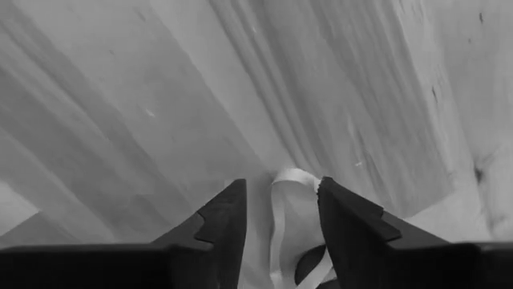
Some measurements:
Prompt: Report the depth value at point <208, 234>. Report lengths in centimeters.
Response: Maybe 6.1 centimeters.

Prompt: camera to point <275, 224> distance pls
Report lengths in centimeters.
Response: That's 12.5 centimeters.

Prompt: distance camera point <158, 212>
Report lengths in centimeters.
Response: About 11.7 centimeters from the camera.

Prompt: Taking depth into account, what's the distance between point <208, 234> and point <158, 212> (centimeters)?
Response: Approximately 6.7 centimeters.

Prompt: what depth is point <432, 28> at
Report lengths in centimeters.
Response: It's roughly 10.4 centimeters from the lens.

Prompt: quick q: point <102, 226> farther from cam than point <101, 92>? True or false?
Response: True.

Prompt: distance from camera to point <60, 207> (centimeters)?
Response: 10.9 centimeters, roughly.

